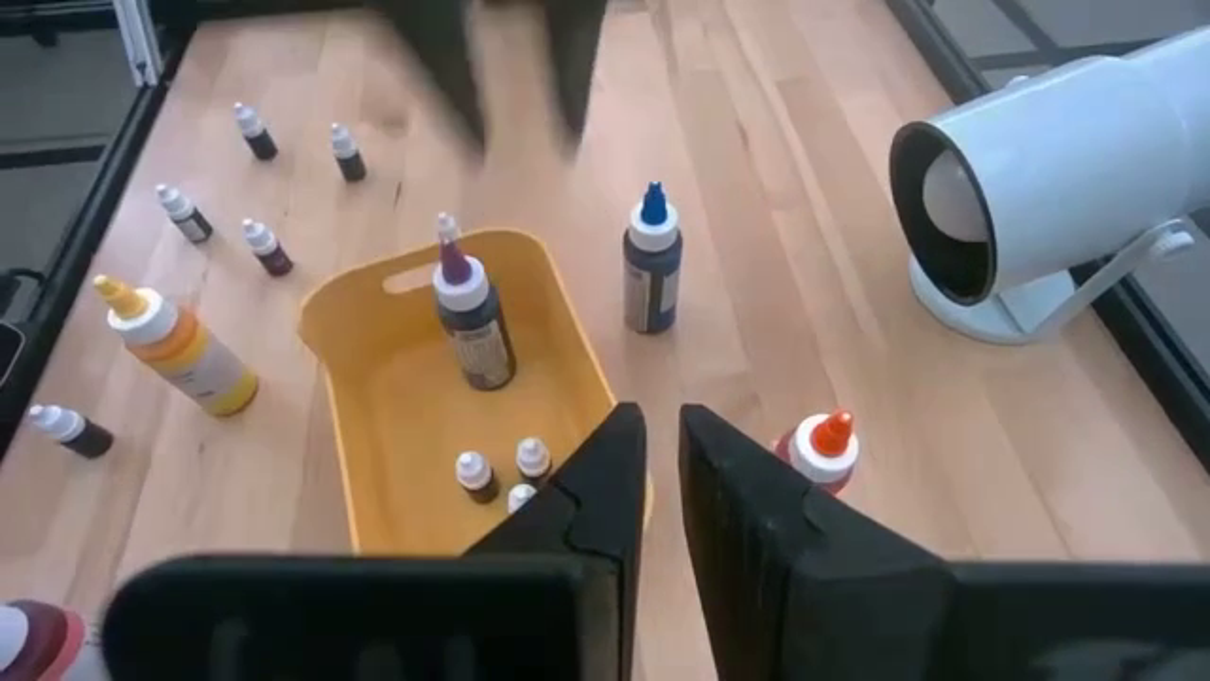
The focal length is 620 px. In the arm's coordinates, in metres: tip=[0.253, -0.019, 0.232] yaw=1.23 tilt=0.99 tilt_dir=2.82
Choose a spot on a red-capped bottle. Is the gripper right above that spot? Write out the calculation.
Red-capped bottle: pixel (817, 451)
Where the gripper would land: (642, 663)
Offset right in the image ≈ 0.076 m
Offset up in the image ≈ 0.067 m
Image right, in the arm's axes = (cos(yaw), sin(yaw)) = (cos(1.23), sin(1.23)) = (0.334, 0.942)
Image up, in the arm's axes = (-sin(yaw), cos(yaw)) = (-0.942, 0.334)
Move = offset right * image right + offset up * image up = 0.076 * (0.334, 0.942) + 0.067 * (-0.942, 0.334) = (-0.038, 0.094) m
Goal = tip + move = (0.253, -0.019) + (-0.038, 0.094) = (0.215, 0.075) m
Length of the move = sqrt((-0.038)^2 + 0.094^2) = 0.101 m
Lined up (within 0.02 m)? 0.101 >= 0.02, so no
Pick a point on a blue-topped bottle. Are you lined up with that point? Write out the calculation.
Blue-topped bottle: pixel (651, 261)
Where the gripper would land: (642, 663)
Offset right in the image ≈ 0.011 m
Offset up in the image ≈ 0.194 m
Image right, in the arm's axes = (cos(yaw), sin(yaw)) = (cos(1.23), sin(1.23)) = (0.334, 0.942)
Image up, in the arm's axes = (-sin(yaw), cos(yaw)) = (-0.942, 0.334)
Move = offset right * image right + offset up * image up = 0.011 * (0.334, 0.942) + 0.194 * (-0.942, 0.334) = (-0.179, 0.075) m
Goal = tip + move = (0.253, -0.019) + (-0.179, 0.075) = (0.074, 0.056) m
Length of the move = sqrt((-0.179)^2 + 0.075^2) = 0.194 m
Lined up (within 0.02 m)? 0.194 >= 0.02, so no
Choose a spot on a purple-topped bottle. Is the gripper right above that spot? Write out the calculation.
Purple-topped bottle: pixel (464, 313)
Where the gripper would land: (642, 663)
Offset right in the image ≈ -0.089 m
Offset up in the image ≈ 0.153 m
Image right, in the arm's axes = (cos(yaw), sin(yaw)) = (cos(1.23), sin(1.23)) = (0.334, 0.942)
Image up, in the arm's axes = (-sin(yaw), cos(yaw)) = (-0.942, 0.334)
Move = offset right * image right + offset up * image up = -0.089 * (0.334, 0.942) + 0.153 * (-0.942, 0.334) = (-0.174, -0.033) m
Goal = tip + move = (0.253, -0.019) + (-0.174, -0.033) = (0.079, -0.052) m
Length of the move = sqrt((-0.174)^2 + (-0.033)^2) = 0.177 m
Lined up (within 0.02 m)? 0.177 >= 0.02, so no
